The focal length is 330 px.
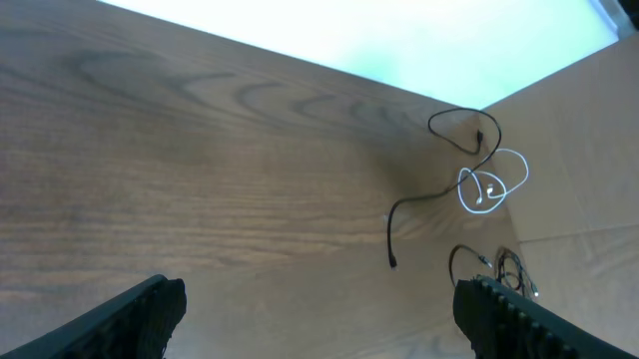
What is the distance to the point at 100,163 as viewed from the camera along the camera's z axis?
0.356 metres

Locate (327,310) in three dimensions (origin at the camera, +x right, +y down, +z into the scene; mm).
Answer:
(9, 191, 473)

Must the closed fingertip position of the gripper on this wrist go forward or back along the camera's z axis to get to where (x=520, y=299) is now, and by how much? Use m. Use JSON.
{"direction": "back", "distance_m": 0.019}

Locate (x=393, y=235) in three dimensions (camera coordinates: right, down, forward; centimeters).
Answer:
(13.5, 10.5, 60.8)

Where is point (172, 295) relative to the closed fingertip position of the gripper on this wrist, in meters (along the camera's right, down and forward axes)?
(-0.043, 0.001, 0.001)

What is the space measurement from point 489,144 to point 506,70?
0.831 ft

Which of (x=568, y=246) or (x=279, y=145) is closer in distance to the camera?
(x=279, y=145)

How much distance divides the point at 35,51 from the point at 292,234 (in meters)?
0.371

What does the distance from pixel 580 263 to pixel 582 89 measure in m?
0.439

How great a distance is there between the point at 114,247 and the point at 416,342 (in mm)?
490

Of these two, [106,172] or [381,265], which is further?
[381,265]

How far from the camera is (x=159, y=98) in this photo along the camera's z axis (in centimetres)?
41.9

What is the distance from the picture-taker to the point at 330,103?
615 millimetres

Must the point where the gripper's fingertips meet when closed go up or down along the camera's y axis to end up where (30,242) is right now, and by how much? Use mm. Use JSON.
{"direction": "down", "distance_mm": 26}

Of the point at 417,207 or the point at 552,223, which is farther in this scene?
the point at 552,223

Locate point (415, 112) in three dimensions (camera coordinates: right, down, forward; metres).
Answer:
(0.230, -0.166, 0.793)

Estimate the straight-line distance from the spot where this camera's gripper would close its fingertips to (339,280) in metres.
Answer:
0.425

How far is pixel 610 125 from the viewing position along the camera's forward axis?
76.3 centimetres

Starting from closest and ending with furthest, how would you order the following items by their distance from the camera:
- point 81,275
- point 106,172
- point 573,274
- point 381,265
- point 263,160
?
point 81,275 < point 106,172 < point 263,160 < point 381,265 < point 573,274

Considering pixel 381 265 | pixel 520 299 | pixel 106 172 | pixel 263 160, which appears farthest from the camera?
pixel 381 265

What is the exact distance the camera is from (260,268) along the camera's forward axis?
0.430m

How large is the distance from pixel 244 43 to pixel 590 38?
0.772 meters

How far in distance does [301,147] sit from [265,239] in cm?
17.0

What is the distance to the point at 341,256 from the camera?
51.9 centimetres

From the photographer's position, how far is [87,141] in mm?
355

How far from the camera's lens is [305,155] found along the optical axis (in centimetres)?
53.8

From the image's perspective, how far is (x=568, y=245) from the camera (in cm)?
82.4
